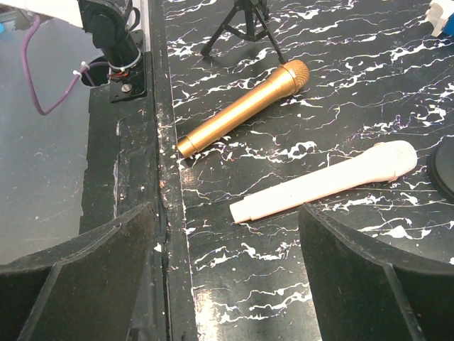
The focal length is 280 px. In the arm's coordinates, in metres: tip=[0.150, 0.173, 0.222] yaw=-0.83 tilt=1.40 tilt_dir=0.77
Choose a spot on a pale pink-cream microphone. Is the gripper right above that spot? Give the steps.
Pale pink-cream microphone: pixel (388, 160)
Going straight down, the gripper lands at: (251, 280)
Error right in the image ≈ 0.170 m
Error up in the image ≈ 0.122 m
Image right, in the arm's axes = (cos(yaw), sin(yaw)) = (cos(-0.83), sin(-0.83)) = (0.675, -0.738)
Image up, in the arm's axes = (-sin(yaw), cos(yaw)) = (0.738, 0.675)
Move = error right * image right + error up * image up = 0.170 * (0.675, -0.738) + 0.122 * (0.738, 0.675) = (0.205, -0.043) m
Target = tip + move = (0.150, 0.173) + (0.205, -0.043) = (0.355, 0.130) m
Distance to move = sqrt(0.205^2 + (-0.043)^2) = 0.209 m
Lined up (within 0.02 m)? 0.209 >= 0.02, so no
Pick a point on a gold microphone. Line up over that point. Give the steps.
Gold microphone: pixel (286, 81)
Going straight down, the gripper lands at: (251, 280)
Error right in the image ≈ 0.067 m
Error up in the image ≈ 0.275 m
Image right, in the arm's axes = (cos(yaw), sin(yaw)) = (cos(-0.83), sin(-0.83)) = (0.675, -0.738)
Image up, in the arm's axes = (-sin(yaw), cos(yaw)) = (0.738, 0.675)
Move = error right * image right + error up * image up = 0.067 * (0.675, -0.738) + 0.275 * (0.738, 0.675) = (0.248, 0.136) m
Target = tip + move = (0.150, 0.173) + (0.248, 0.136) = (0.398, 0.309) m
Distance to move = sqrt(0.248^2 + 0.136^2) = 0.283 m
Already lined up (within 0.02 m)? 0.283 >= 0.02, so no
